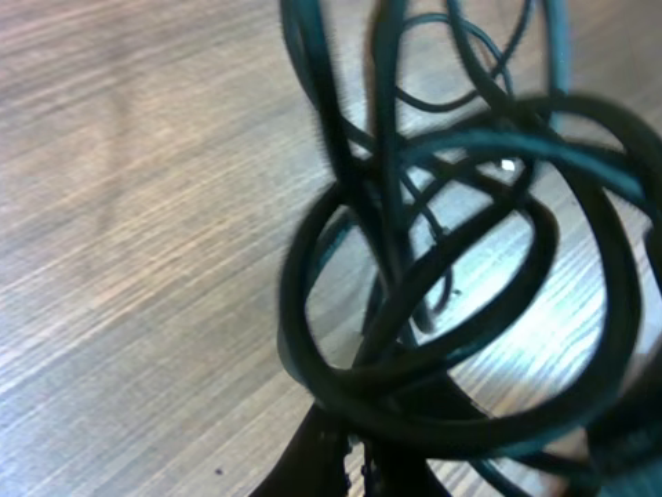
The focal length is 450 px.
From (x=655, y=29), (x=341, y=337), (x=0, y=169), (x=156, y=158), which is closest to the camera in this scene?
(x=0, y=169)

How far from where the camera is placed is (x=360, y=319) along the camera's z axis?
0.298 metres

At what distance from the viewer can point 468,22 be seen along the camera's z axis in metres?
0.348

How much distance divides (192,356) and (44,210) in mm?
103

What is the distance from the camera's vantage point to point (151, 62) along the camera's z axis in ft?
0.800

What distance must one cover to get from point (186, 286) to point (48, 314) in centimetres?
6.4

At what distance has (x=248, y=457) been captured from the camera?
0.262 metres

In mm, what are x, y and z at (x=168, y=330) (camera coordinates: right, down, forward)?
(-86, 44, 245)

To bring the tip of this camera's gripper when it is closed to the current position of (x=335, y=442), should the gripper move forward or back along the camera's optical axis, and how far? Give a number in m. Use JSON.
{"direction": "back", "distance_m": 0.026}

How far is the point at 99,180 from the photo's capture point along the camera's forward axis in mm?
232

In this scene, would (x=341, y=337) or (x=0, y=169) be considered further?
(x=341, y=337)

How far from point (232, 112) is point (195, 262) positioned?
0.292 feet

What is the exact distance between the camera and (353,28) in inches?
11.85

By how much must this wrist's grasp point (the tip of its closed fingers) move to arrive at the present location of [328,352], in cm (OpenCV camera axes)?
(-0.6, 3.3, 19.2)

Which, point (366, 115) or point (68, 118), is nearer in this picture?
point (68, 118)

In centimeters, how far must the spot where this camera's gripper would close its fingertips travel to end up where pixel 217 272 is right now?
17.7

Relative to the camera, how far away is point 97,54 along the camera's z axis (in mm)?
233

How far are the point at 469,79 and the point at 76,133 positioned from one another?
0.895 ft

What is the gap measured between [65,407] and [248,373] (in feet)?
0.297

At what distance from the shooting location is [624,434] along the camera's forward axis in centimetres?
8.4

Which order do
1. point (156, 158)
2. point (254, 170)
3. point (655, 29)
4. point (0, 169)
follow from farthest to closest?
point (655, 29)
point (254, 170)
point (156, 158)
point (0, 169)

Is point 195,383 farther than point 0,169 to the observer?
Yes

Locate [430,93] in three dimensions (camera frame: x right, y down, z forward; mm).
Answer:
(75, -116, 330)

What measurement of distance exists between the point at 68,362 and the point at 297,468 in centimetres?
20.6

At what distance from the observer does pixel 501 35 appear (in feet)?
1.201

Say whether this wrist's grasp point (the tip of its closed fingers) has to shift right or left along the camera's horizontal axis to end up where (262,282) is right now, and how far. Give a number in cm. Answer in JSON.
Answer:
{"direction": "left", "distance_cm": 4.5}

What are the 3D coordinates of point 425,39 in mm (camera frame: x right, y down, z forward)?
(71, -156, 329)
